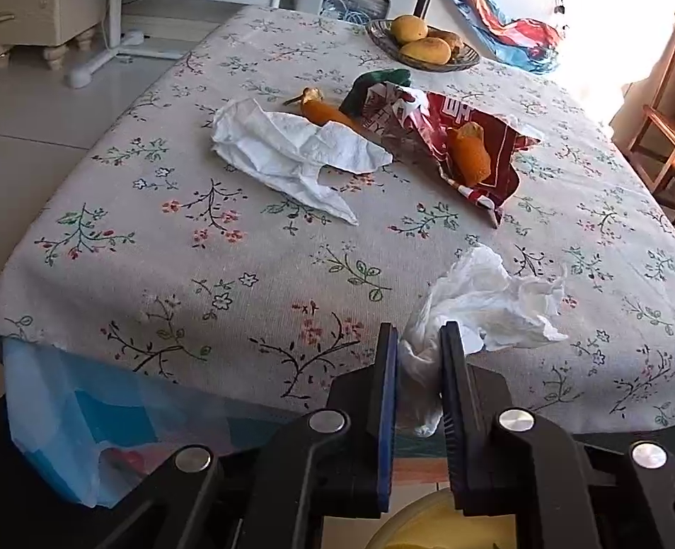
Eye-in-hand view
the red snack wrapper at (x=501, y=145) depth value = 29 cm
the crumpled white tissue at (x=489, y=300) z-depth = 15 cm
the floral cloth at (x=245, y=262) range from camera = 22 cm
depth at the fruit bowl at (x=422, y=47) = 45 cm
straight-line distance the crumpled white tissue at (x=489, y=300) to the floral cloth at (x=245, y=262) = 12 cm
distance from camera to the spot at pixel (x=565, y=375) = 21 cm
